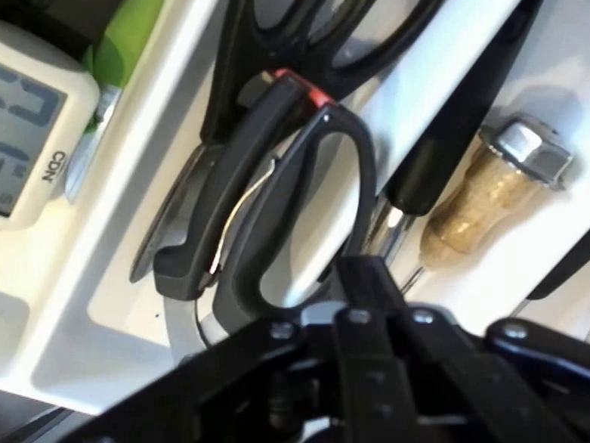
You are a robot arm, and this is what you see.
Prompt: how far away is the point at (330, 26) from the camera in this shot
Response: 8.5 inches

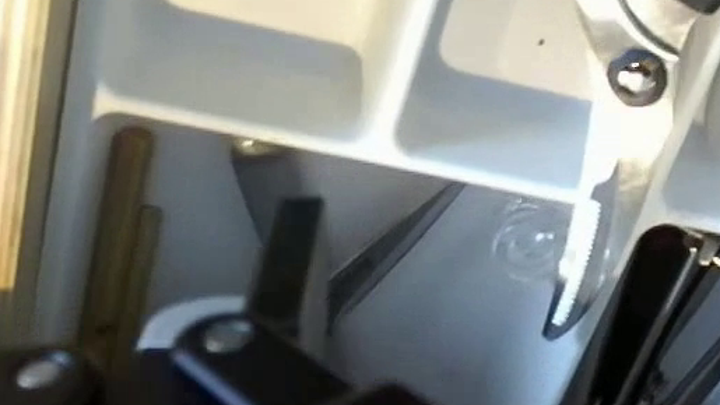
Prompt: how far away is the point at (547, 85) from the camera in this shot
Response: 14.3 inches

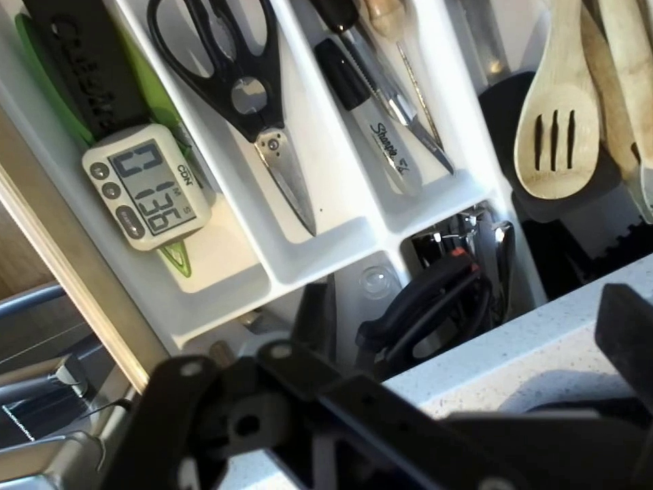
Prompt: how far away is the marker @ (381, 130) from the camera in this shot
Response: 15.0 inches

